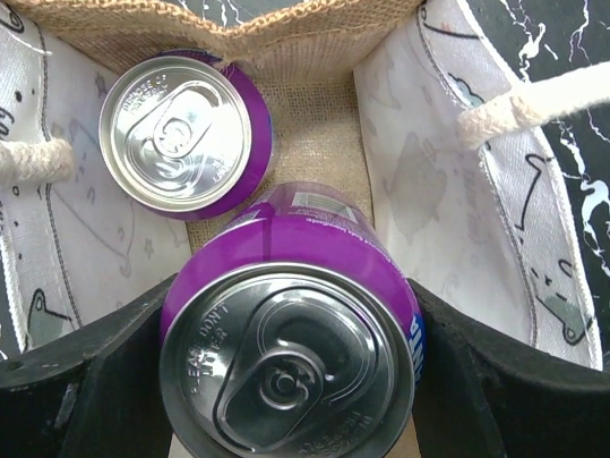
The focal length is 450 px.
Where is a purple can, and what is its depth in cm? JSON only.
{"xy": [186, 128], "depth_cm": 15.5}
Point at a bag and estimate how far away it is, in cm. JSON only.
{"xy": [470, 208], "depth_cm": 17.2}
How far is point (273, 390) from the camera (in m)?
0.091
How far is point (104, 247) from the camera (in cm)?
17.3
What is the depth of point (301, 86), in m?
0.256
